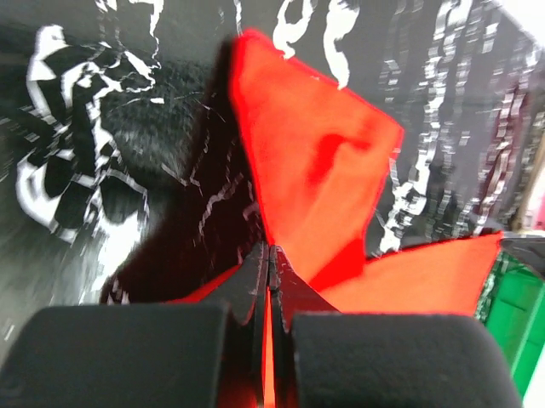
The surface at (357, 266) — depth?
The surface at (357, 266) sits about 0.285 m away.
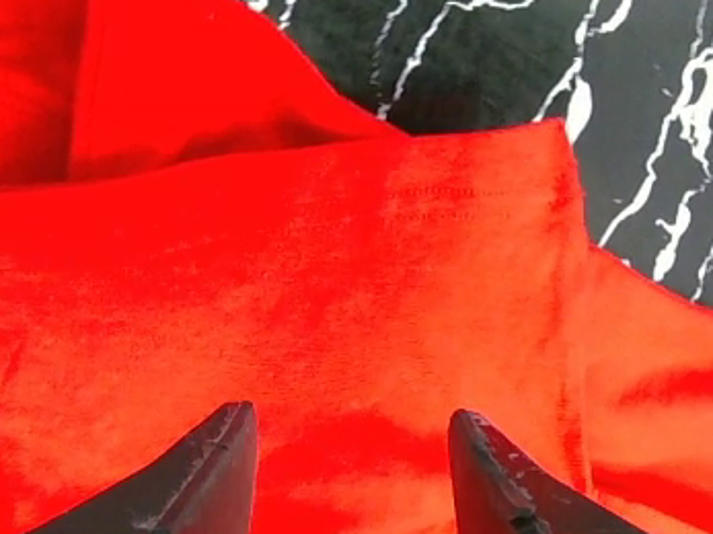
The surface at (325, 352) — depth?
The surface at (325, 352) sits about 0.219 m away.
